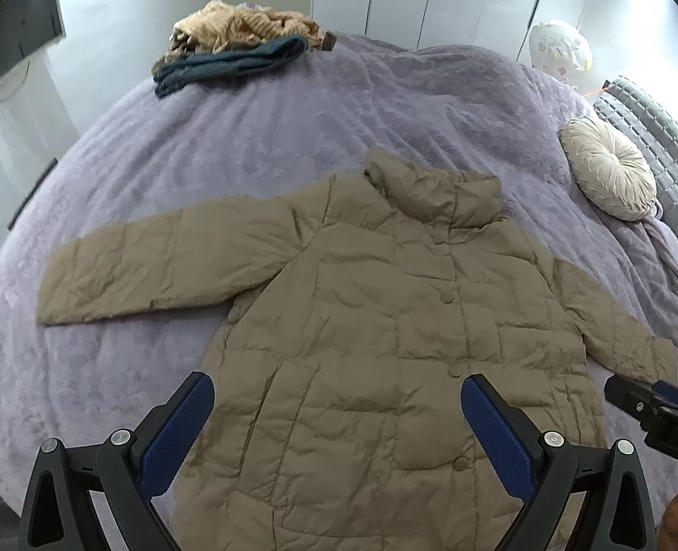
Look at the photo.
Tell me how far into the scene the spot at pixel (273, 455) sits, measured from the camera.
22.9 cm
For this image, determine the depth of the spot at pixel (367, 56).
65.3 cm
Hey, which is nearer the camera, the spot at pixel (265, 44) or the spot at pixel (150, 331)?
the spot at pixel (150, 331)
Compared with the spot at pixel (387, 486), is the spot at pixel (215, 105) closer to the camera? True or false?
false
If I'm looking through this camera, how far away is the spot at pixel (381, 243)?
36.5 cm
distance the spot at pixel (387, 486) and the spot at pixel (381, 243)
27.4 cm
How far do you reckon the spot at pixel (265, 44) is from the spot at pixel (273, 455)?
85.3 cm
